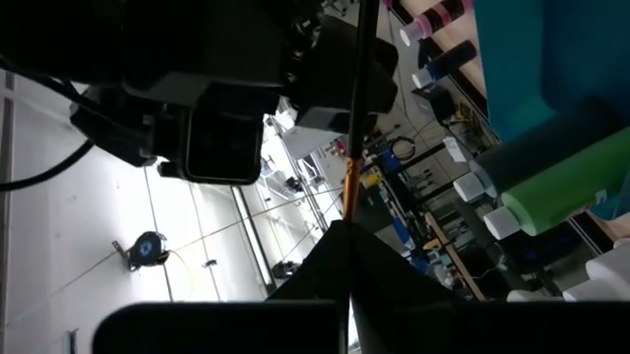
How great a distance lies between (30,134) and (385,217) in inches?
128.28

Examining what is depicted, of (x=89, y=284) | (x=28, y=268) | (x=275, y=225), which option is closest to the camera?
(x=28, y=268)

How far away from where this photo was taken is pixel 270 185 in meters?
4.73

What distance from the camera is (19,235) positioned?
2.03 meters

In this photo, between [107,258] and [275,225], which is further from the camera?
[275,225]

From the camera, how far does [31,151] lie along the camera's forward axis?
7.705ft

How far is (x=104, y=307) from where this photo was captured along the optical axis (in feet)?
7.30

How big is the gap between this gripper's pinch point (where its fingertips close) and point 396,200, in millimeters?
3460

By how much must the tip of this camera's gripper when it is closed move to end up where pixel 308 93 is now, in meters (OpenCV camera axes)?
(-0.015, -0.063, 0.052)

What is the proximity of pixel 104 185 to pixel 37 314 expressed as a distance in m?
1.17

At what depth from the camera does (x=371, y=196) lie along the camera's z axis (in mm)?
3651

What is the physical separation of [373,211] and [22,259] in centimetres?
297.0

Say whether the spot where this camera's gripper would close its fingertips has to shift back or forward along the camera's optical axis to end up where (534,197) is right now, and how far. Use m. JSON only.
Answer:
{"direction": "forward", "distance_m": 0.188}

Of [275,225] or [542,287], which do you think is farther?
[275,225]

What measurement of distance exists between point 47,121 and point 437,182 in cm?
374.5

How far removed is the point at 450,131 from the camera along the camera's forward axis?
3.53 metres

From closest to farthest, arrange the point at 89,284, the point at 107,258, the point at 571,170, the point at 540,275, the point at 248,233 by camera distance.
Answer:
the point at 571,170
the point at 89,284
the point at 107,258
the point at 540,275
the point at 248,233

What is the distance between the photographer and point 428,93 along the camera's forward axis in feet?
10.97

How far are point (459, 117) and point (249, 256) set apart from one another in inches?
110.69

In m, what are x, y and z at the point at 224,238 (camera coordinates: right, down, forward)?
(-1.066, 0.674, 3.657)

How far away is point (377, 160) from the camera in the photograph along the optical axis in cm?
367.4

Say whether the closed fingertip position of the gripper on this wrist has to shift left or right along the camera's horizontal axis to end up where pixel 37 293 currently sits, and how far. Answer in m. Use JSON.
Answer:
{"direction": "left", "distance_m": 1.737}

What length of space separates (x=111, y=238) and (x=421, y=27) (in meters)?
2.86

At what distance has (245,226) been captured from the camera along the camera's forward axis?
3960 mm

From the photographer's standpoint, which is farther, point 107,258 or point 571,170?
point 107,258

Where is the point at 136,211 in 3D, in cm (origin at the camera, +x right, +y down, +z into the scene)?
(-165.2, 29.2, 288.4)

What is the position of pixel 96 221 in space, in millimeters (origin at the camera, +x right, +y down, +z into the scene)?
(-1762, 335, 2519)
